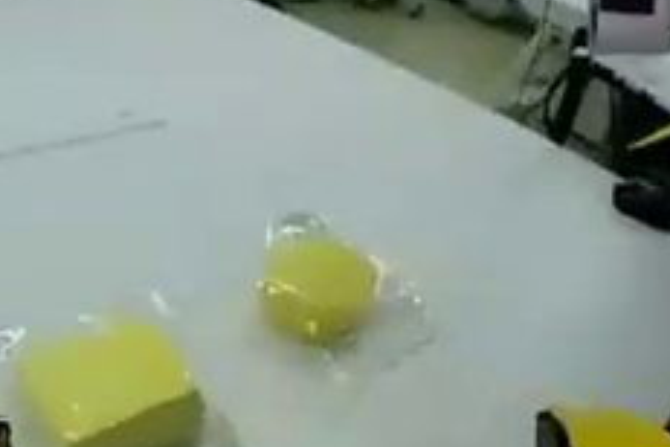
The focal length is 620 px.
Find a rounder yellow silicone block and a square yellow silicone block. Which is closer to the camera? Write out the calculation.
Rounder yellow silicone block: at (317, 283), depth ≈ 40.7 cm
Square yellow silicone block: at (111, 393), depth ≈ 29.3 cm
Depths: 29.3 < 40.7
Closer to the camera: square yellow silicone block
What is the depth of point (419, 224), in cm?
56.0
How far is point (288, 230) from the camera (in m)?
0.52
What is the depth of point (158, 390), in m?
0.30
